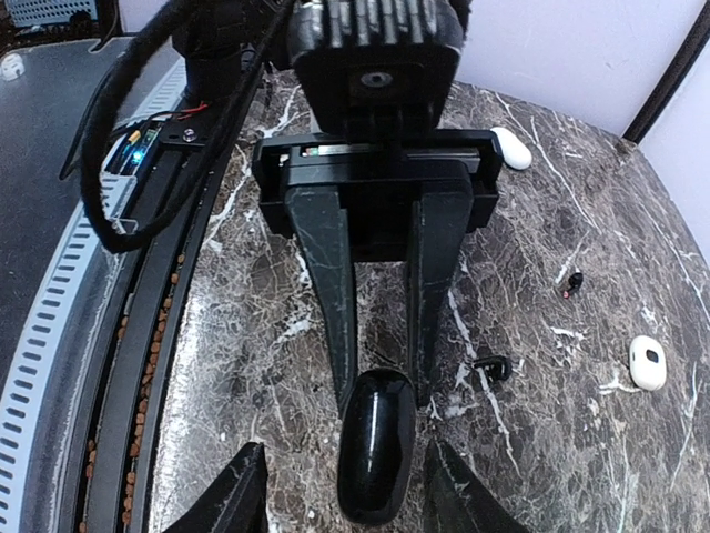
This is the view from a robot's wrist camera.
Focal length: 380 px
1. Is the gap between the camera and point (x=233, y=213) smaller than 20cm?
no
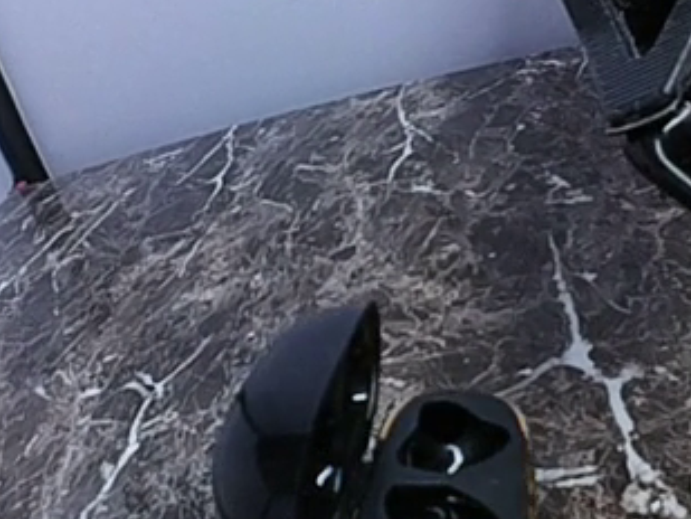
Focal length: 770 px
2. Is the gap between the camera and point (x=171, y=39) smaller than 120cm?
yes
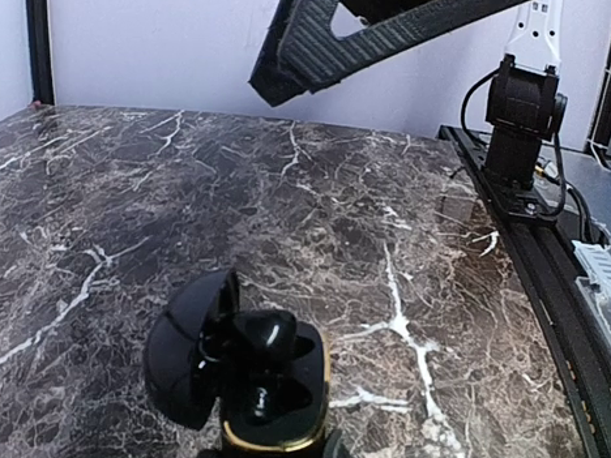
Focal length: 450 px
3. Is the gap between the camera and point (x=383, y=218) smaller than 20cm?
no
